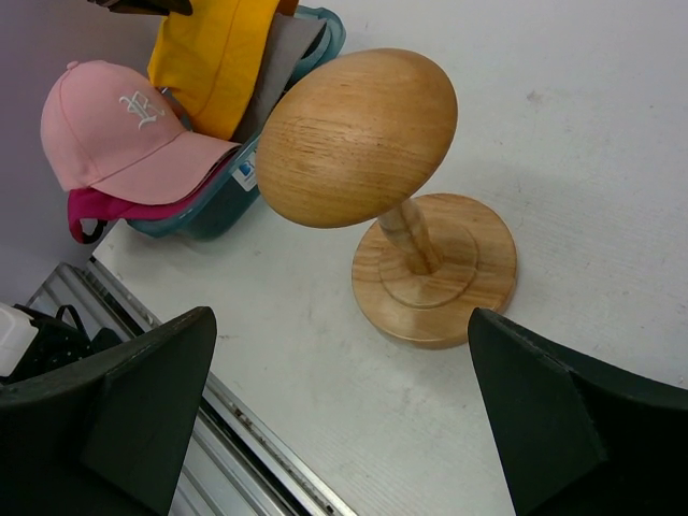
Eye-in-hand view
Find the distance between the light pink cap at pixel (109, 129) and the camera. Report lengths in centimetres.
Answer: 48.5 cm
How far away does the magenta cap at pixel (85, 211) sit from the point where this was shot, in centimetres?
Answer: 49.1 cm
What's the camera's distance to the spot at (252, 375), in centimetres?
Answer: 43.9 cm
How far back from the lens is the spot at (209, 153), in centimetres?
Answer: 50.1 cm
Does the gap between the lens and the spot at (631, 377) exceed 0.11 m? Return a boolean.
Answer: false
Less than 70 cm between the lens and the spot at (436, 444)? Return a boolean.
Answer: true
